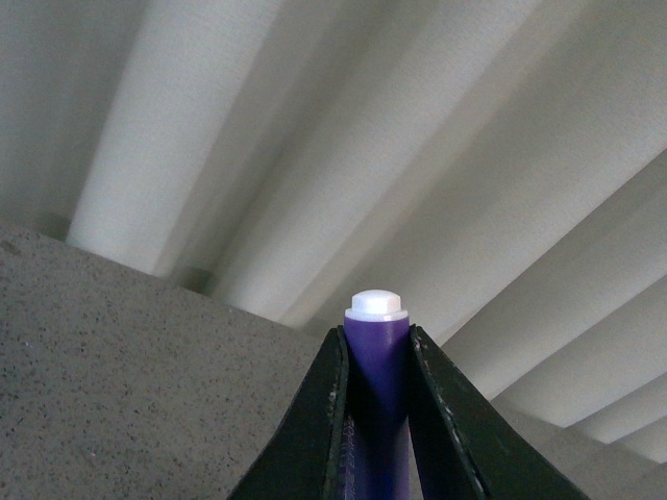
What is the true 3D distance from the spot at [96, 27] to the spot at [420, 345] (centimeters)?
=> 30.5 cm or so.
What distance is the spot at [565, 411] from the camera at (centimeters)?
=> It's 54.6 cm away.
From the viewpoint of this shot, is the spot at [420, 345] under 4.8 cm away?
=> no
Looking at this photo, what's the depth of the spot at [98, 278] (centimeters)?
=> That's 32.8 cm.
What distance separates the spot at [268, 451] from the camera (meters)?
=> Approximately 0.062 m.
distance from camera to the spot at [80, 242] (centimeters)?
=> Roughly 35.0 cm from the viewpoint.
